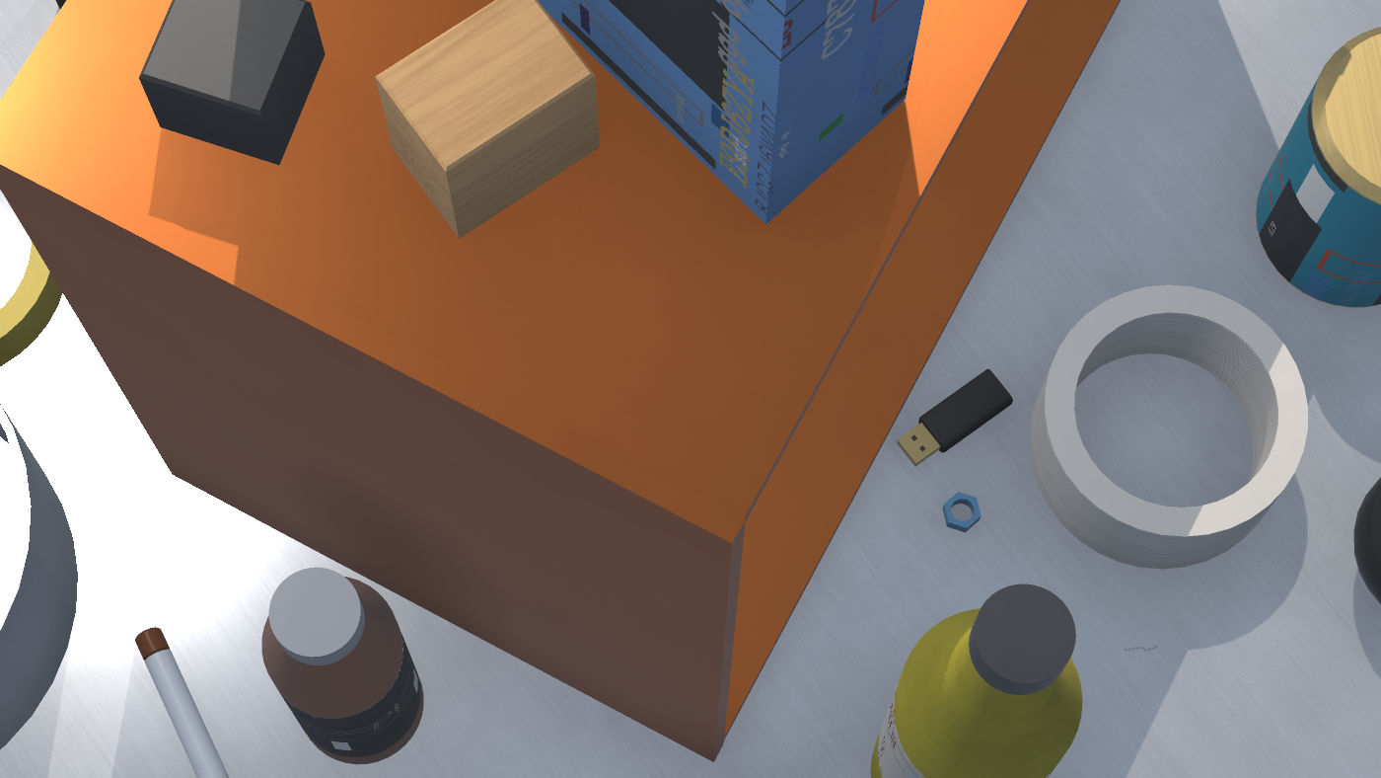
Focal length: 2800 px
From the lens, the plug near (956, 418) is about 1081mm away.
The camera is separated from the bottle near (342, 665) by 932mm.
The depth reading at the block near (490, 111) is 730mm.
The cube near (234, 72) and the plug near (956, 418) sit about 413mm from each other.
